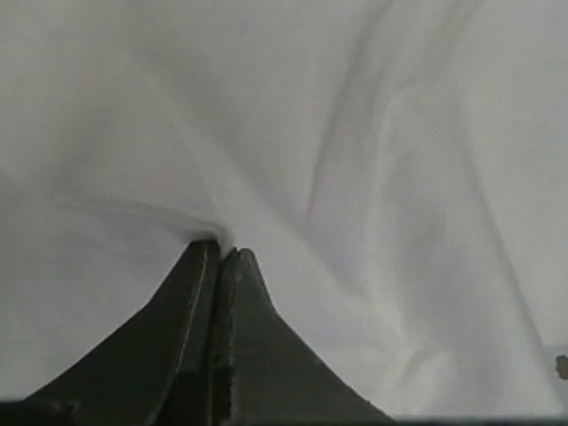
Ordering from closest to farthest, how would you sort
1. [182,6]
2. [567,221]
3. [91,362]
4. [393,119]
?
1. [91,362]
2. [182,6]
3. [393,119]
4. [567,221]

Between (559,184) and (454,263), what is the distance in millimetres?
42

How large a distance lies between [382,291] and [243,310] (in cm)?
10.0

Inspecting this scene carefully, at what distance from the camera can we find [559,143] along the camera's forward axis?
19.6cm

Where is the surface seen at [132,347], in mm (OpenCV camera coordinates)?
(-19, 17, 93)

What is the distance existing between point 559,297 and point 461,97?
76mm

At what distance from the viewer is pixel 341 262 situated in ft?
0.64

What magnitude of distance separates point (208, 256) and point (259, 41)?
0.186ft

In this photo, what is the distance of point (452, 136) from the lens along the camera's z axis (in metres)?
0.18

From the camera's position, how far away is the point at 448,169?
0.589 feet

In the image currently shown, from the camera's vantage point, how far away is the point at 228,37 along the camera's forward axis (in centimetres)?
16.3

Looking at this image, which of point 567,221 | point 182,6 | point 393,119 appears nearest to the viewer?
point 182,6

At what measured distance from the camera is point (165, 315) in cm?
10.4

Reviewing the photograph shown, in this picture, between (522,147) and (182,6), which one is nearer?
(182,6)

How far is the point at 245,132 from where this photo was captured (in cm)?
17.4

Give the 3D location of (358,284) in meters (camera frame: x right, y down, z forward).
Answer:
(0.020, 0.019, 0.200)

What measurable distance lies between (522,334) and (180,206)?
3.73 inches

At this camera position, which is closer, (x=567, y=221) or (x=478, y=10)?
(x=478, y=10)

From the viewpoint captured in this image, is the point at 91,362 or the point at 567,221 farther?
the point at 567,221

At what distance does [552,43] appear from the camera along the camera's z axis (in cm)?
18.1

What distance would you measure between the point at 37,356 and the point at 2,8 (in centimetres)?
9.3

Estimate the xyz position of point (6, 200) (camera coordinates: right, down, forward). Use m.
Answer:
(-0.067, -0.003, 0.172)

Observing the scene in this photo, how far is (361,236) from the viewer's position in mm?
192
